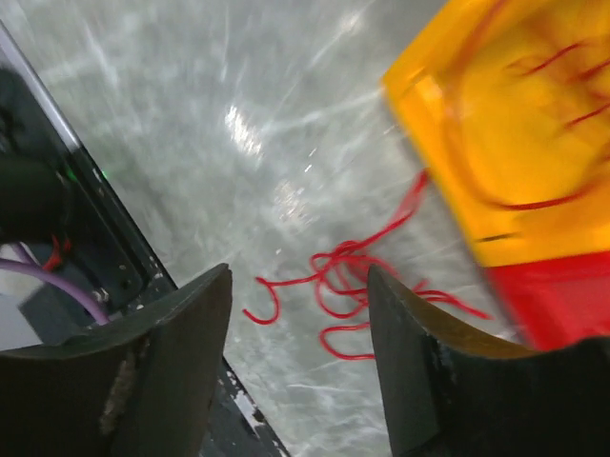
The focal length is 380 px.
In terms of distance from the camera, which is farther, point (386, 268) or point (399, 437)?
point (386, 268)

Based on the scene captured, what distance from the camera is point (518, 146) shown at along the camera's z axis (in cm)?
21.9

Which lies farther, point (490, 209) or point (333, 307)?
point (333, 307)

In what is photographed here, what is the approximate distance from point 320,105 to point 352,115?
0.022 metres

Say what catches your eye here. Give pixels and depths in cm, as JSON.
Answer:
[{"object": "yellow bin", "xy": [516, 114], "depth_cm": 21.7}]

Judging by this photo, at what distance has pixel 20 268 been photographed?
0.256 meters

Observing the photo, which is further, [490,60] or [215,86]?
[215,86]

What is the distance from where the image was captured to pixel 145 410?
7.5 cm

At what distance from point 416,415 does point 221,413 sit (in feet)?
0.790

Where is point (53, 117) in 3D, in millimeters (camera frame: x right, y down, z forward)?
(-194, -82, 279)

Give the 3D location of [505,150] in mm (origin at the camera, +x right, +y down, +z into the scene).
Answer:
(115, -45, 221)

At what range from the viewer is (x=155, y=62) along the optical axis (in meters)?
0.259

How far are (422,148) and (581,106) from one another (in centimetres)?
9.7

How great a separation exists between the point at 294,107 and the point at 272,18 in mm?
59

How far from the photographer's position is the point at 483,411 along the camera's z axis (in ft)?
0.179

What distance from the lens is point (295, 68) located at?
241 millimetres

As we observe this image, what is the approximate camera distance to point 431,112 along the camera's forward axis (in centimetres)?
18.8

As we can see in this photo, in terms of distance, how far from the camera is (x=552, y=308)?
0.185m
